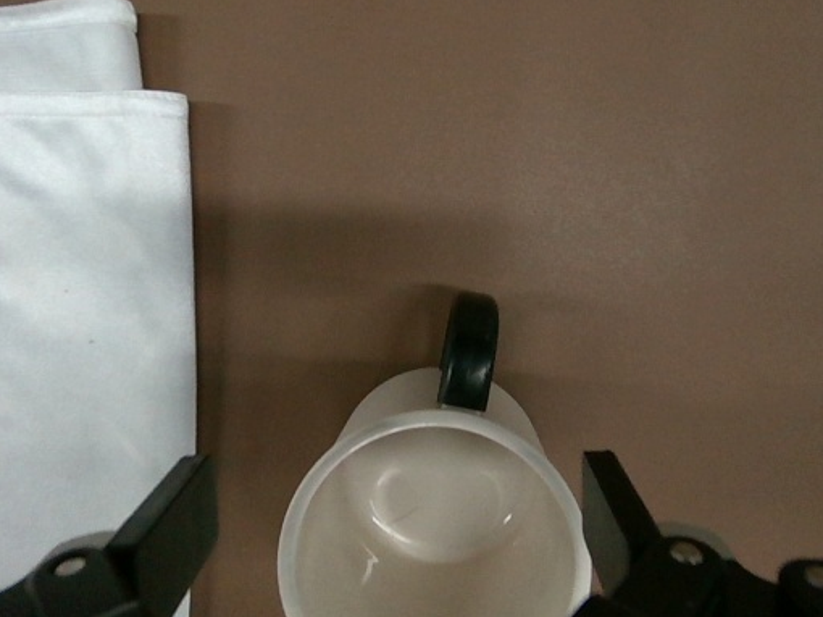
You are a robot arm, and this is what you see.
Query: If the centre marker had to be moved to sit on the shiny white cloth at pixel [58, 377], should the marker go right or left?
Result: left
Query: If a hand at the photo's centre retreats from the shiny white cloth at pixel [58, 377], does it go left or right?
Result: right
